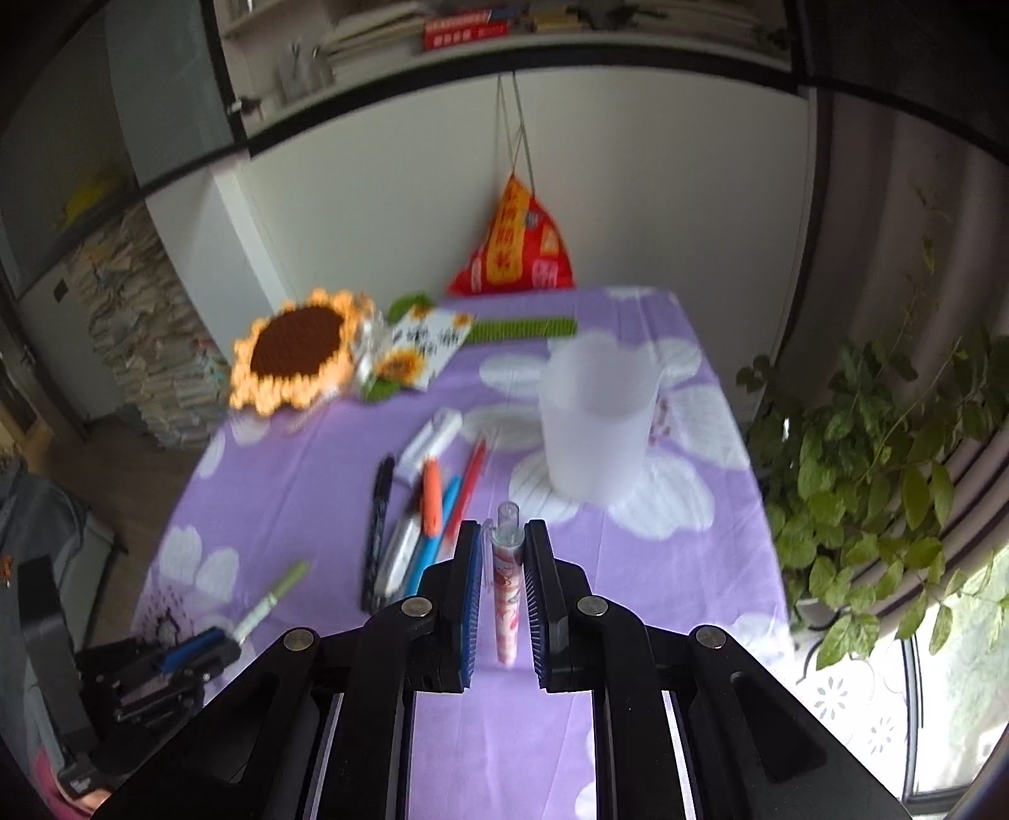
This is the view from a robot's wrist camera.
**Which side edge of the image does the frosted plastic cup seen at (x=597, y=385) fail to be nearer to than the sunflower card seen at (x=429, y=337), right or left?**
left

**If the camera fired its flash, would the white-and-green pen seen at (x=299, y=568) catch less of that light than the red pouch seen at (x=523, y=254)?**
no

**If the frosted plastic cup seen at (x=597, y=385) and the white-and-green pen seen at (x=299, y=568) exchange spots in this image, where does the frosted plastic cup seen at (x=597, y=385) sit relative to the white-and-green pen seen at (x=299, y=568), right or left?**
left

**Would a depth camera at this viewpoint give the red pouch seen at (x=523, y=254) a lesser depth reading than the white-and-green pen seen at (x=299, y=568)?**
no

